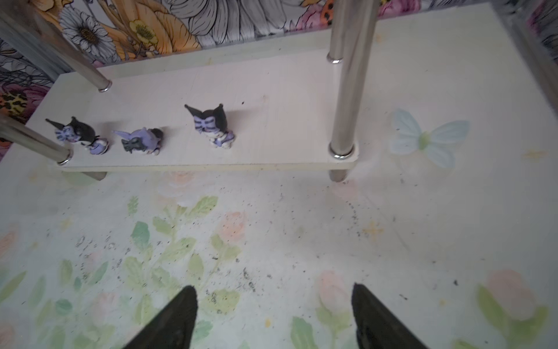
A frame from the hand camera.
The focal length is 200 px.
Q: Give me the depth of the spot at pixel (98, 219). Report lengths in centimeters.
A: Approximately 35.8 centimeters
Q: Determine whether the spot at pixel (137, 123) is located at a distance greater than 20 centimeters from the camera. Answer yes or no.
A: Yes
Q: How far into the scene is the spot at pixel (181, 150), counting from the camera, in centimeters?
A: Approximately 29.3 centimeters
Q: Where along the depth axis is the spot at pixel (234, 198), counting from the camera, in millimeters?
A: Approximately 319 millimeters
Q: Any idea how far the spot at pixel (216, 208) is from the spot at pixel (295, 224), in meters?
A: Approximately 0.130 meters
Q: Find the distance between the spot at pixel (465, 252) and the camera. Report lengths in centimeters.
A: Approximately 23.1 centimeters
